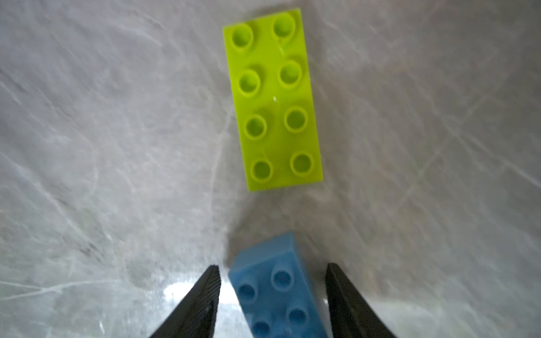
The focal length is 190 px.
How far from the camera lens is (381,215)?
0.094 m

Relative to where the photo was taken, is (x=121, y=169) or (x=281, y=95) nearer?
(x=281, y=95)

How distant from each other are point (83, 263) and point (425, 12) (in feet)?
0.722

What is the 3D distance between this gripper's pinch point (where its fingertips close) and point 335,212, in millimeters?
44

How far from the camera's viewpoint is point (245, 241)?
0.336ft

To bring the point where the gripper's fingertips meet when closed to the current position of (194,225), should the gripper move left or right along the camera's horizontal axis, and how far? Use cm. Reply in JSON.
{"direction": "left", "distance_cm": 4.2}

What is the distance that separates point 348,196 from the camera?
9.5cm

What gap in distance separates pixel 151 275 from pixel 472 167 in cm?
17.6

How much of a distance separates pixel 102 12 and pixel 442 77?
0.174 metres

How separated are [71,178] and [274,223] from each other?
0.391 feet

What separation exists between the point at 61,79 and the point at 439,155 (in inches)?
7.96

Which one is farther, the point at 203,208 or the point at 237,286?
the point at 203,208

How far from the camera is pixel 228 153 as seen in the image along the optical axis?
10.0 centimetres

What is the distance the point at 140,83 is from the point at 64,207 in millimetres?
83

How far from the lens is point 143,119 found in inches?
4.06

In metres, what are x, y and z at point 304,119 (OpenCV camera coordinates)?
(0.014, -0.018, 0.075)

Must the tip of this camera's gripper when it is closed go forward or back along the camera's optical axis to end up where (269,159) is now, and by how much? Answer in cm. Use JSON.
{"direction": "back", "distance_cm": 1.7}

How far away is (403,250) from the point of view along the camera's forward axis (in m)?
0.095

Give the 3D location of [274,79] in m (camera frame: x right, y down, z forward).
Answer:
(0.002, -0.033, 0.076)

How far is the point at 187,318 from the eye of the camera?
66 mm

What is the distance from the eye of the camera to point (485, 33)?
0.086 metres

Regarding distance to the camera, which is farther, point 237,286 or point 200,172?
point 200,172

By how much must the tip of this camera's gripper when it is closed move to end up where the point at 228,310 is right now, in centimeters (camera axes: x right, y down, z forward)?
(-2.3, 2.4, 1.1)

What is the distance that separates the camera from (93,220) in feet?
0.362

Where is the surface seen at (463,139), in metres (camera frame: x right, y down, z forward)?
(0.092, -0.012, 0.089)
